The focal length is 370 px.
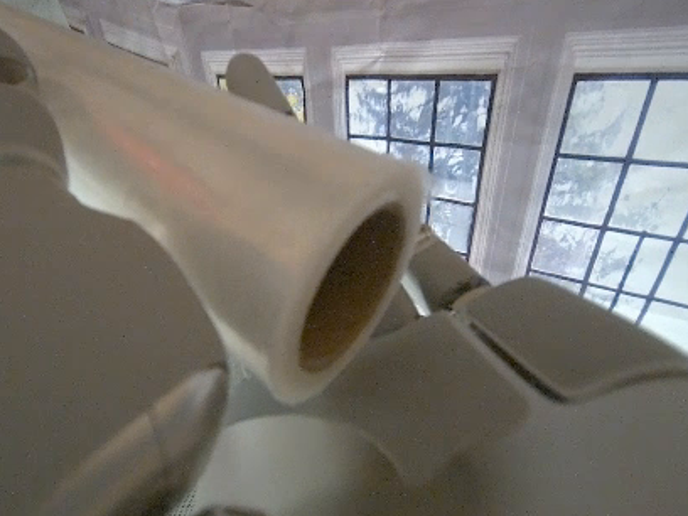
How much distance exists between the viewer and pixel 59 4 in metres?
0.71

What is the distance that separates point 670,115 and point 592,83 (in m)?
0.06

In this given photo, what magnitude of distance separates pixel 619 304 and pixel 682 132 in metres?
0.17

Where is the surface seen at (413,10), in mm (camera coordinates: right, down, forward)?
(70, -237, 403)

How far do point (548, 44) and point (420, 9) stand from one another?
0.12 metres

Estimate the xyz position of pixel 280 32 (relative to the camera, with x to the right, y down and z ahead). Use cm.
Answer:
(-8.4, -26.9, 47.6)

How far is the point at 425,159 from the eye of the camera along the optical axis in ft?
1.55

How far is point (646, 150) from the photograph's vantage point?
38.0 centimetres

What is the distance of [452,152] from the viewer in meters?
0.46

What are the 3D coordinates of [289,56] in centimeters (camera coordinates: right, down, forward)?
(-7.5, -24.5, 48.7)

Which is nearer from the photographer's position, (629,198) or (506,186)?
(629,198)

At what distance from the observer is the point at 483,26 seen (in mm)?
384

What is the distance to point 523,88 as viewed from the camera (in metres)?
0.40

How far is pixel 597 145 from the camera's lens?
394 millimetres

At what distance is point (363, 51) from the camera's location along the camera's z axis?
44.2 centimetres

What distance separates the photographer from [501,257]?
498 mm

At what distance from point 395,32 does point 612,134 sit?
0.742ft

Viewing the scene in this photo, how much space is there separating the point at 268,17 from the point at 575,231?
1.413 feet

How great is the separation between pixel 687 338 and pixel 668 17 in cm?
29.2

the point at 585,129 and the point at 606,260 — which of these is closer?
the point at 585,129
